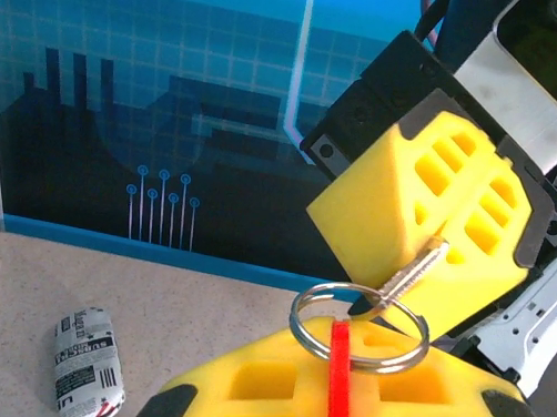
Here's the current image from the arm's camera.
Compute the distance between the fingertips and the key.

roughly 2.4 cm

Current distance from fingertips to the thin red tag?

Something like 3.2 cm.

